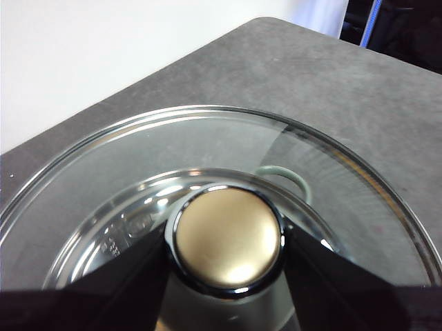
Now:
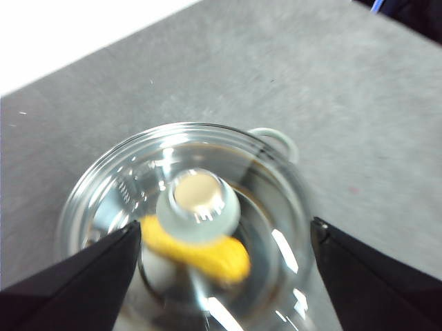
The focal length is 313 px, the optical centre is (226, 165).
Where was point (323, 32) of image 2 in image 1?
[316, 70]
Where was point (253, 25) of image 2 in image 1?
[246, 70]
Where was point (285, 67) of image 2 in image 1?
[283, 107]
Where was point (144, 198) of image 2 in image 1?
hidden
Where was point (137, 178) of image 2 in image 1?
[131, 235]
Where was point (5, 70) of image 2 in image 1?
out of view
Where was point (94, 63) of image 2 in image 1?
[87, 119]
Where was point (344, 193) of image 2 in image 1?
[368, 233]
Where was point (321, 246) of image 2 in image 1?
on the gripper
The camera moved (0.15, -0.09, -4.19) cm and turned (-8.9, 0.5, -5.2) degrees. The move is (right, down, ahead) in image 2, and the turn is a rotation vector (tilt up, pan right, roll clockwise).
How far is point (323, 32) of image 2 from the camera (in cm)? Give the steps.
Match in image 1: (316, 70)
Lens distortion: small
Without the rotation = (316, 70) rotated by (8.9, -0.5, 5.2) degrees = (329, 23)
Parallax in y = 23 − 32 = -9 px, too small to triangulate
Estimated depth ≈ 72.9 cm
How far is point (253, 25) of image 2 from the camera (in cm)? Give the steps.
Match in image 1: (246, 70)
Lens distortion: small
Without the rotation = (246, 70) rotated by (8.9, -0.5, 5.2) degrees = (256, 16)
Parallax in y = 16 − 25 = -9 px, too small to triangulate
Estimated depth ≈ 72.7 cm
